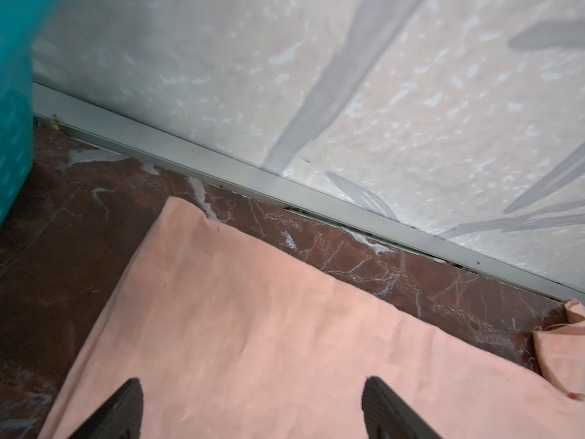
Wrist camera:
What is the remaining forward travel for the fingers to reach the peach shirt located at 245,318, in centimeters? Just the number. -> 6.5
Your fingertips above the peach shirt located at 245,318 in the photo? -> no
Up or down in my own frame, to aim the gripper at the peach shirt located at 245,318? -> down
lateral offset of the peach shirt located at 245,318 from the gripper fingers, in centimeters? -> 0.3 to the left
